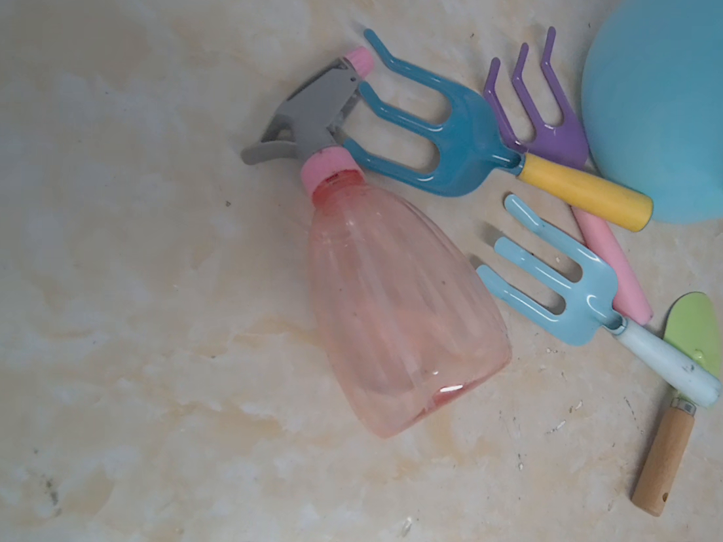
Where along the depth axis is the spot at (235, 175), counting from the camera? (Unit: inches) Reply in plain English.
It's about 10.1 inches away.
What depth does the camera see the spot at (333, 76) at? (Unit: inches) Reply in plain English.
About 10.2 inches from the camera.
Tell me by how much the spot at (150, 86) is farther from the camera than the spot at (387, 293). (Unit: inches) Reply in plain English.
Looks like 2.4 inches.
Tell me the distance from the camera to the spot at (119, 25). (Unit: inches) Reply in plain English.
Around 9.9 inches.
